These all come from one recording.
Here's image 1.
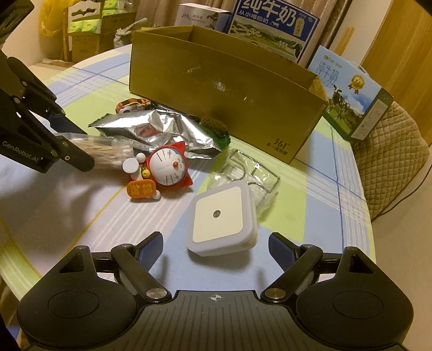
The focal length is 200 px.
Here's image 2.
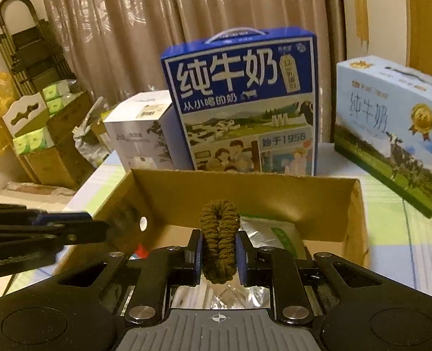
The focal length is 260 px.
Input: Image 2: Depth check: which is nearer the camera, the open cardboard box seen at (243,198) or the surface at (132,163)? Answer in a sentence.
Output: Between the open cardboard box seen at (243,198) and the surface at (132,163), the one closer to the camera is the open cardboard box seen at (243,198).
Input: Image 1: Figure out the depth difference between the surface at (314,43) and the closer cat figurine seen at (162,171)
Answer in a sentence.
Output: The distance from the camera to the surface at (314,43) exceeds that to the cat figurine seen at (162,171) by 81.5 centimetres.
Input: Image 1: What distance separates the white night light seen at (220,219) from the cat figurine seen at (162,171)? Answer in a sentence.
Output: As the crow flies, the white night light seen at (220,219) to the cat figurine seen at (162,171) is 7.5 centimetres.
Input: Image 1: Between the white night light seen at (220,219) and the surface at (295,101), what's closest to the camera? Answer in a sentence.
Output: In the comparison between the white night light seen at (220,219) and the surface at (295,101), the closer to the camera is the white night light seen at (220,219).
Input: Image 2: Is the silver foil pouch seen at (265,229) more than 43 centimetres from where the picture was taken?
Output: no
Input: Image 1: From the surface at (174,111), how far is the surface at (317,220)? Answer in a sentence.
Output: Measured in 3D, the distance from the surface at (174,111) to the surface at (317,220) is 29.5 centimetres.
